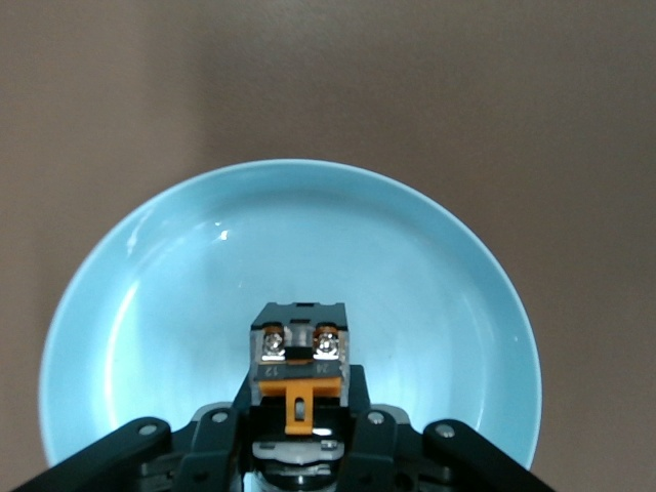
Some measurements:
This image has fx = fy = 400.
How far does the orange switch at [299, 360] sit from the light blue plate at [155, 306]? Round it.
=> Estimated: 3 in.
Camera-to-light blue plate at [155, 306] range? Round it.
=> The light blue plate at [155, 306] sits about 6 in away.
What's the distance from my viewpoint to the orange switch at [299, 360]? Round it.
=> That's 5 in.
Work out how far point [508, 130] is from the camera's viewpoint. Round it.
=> Close to 6 in.
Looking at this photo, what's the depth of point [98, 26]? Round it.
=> About 6 in.
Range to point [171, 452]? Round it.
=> 4 in from the camera.
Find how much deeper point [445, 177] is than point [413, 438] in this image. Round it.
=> Looks like 2 in.
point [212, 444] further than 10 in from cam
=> no
